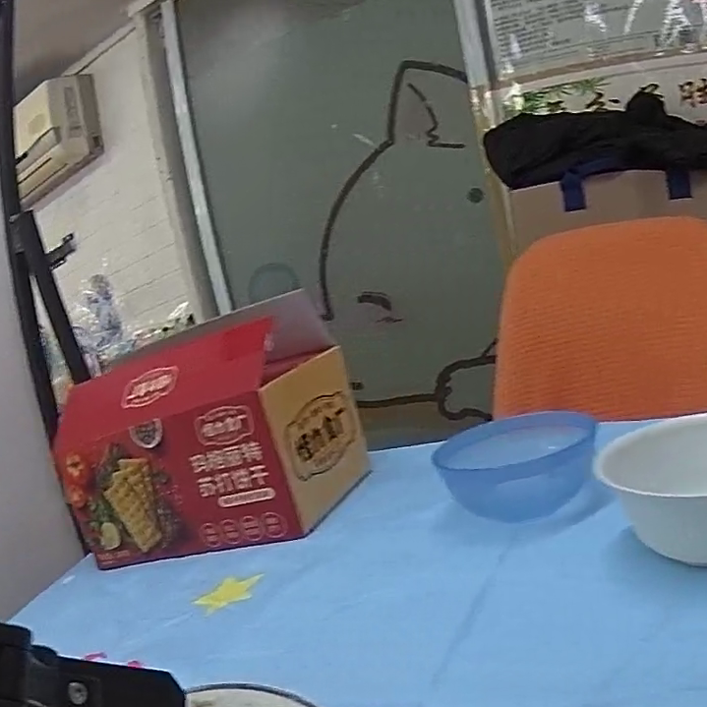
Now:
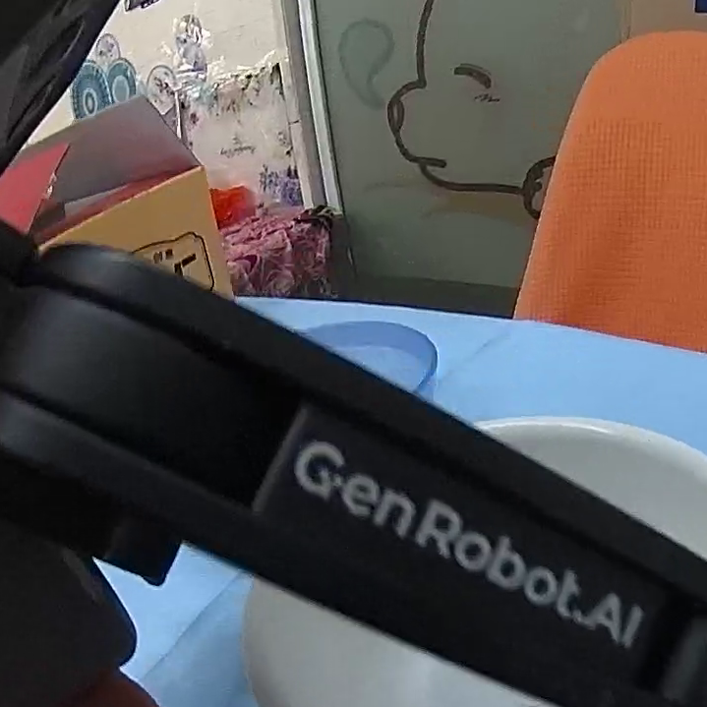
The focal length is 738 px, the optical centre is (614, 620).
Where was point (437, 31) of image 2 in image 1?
[335, 268]
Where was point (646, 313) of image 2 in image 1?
hidden
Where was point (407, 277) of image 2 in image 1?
hidden
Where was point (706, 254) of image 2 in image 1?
[631, 397]
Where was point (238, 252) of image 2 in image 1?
hidden
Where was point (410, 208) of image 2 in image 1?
hidden
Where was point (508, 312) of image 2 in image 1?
hidden
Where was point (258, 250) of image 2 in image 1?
hidden
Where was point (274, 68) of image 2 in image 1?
[188, 320]
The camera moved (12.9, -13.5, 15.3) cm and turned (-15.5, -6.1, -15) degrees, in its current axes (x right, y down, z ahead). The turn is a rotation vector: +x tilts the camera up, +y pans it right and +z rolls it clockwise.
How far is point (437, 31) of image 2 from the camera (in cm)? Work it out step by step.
Match in image 1: (335, 268)
Lens distortion: too large to triangulate
Depth ≈ 103.3 cm
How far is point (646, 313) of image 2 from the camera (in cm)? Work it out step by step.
Match in image 1: hidden, so can't triangulate
Depth ≈ 69.9 cm
